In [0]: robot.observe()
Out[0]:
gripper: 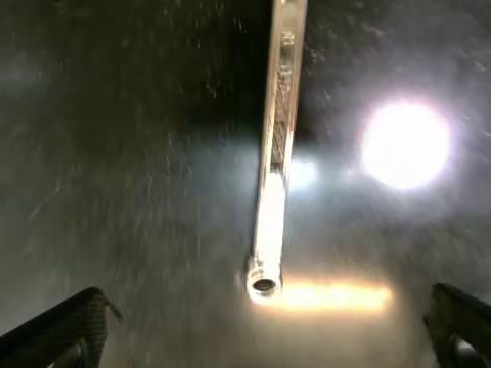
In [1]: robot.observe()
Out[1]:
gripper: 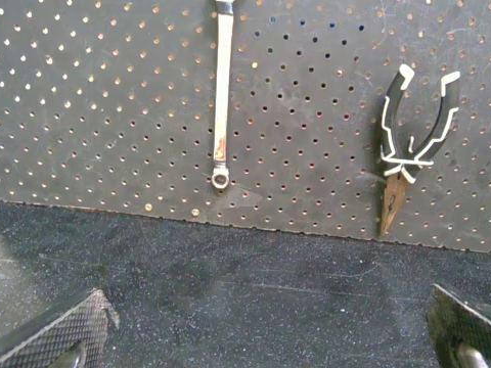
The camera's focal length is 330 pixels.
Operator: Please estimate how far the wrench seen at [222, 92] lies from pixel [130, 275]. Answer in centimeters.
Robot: 18.6 centimetres
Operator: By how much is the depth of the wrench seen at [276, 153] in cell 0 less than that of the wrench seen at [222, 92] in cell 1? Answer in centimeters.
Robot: 16.0 centimetres
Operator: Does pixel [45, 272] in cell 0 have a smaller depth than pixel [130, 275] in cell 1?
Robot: yes
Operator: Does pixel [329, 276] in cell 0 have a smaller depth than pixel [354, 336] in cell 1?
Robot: yes
